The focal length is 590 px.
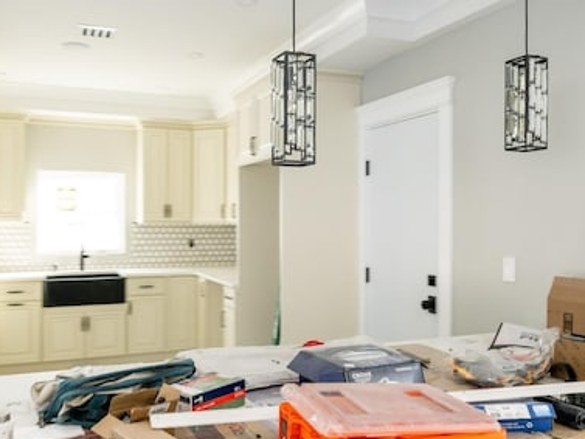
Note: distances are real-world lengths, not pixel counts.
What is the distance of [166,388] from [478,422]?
73 cm

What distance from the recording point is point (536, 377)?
1.82 meters

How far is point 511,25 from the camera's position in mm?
3097

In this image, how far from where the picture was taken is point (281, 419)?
1265 mm

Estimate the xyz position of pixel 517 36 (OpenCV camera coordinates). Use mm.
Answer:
(1145, -935, 3054)

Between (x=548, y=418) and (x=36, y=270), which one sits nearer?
(x=548, y=418)

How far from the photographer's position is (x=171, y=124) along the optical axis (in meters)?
5.90

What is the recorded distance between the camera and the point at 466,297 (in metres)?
3.36

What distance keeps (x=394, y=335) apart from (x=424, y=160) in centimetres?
120

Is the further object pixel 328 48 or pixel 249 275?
pixel 249 275

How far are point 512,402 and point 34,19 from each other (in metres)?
3.61

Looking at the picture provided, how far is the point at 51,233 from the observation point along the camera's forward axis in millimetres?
5962

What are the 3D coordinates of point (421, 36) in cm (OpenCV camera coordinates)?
(77, -110, 357)

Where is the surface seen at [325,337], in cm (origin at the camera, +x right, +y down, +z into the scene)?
(24, 87, 438)

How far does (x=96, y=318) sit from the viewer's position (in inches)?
215

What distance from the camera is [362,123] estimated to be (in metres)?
4.30

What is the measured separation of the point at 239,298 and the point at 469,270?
2.20 meters

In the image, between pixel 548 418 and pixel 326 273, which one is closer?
pixel 548 418

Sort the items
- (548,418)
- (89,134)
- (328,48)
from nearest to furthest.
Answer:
1. (548,418)
2. (328,48)
3. (89,134)

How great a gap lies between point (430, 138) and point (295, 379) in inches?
90.0

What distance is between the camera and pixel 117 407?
1.42m

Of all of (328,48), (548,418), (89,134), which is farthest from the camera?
(89,134)

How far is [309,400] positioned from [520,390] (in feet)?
2.21
